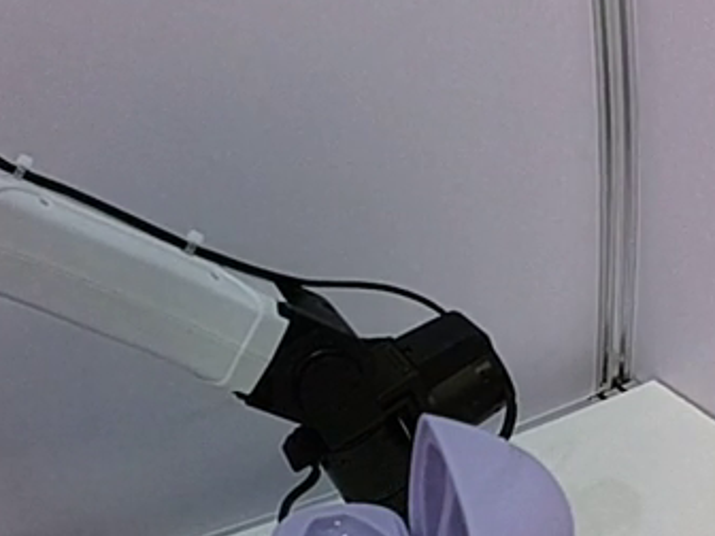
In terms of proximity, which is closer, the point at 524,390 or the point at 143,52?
the point at 143,52

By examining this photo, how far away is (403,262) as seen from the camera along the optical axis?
0.697 m

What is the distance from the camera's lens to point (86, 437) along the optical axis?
62.3 centimetres

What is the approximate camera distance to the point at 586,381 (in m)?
0.845

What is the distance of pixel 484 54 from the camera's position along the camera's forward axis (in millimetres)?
661

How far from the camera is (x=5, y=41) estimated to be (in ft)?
1.639

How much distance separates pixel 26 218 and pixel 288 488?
491 millimetres

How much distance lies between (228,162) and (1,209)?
308mm

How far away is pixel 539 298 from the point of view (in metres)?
0.775

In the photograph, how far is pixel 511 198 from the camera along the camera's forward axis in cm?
72.1

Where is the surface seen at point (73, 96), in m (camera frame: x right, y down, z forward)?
(-0.222, -0.139, 0.535)

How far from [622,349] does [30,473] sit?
0.661m

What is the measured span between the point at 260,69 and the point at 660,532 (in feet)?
1.697

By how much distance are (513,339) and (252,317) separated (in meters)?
0.474

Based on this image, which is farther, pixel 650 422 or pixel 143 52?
pixel 650 422

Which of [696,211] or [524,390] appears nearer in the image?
[696,211]

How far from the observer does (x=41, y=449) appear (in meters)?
0.609

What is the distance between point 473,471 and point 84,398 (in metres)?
0.598

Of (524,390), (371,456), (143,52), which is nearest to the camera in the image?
(371,456)

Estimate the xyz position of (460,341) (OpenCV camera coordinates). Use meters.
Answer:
(0.061, 0.043, 0.427)

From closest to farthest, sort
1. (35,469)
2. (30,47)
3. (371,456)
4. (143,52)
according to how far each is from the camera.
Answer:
(371,456) → (30,47) → (143,52) → (35,469)

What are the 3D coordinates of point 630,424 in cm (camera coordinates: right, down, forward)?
(28.5, 15.8, 70.6)

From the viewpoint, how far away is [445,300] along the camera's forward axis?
0.729 metres
